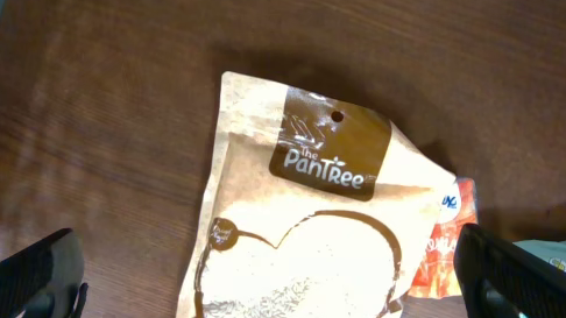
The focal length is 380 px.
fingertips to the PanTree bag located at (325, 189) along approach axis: 13.1 centimetres
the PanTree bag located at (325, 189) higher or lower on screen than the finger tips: higher
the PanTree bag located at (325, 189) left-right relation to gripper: right
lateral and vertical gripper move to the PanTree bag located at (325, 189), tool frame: right: 3.6 centimetres; down: 8.2 centimetres
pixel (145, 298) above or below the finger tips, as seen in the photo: below
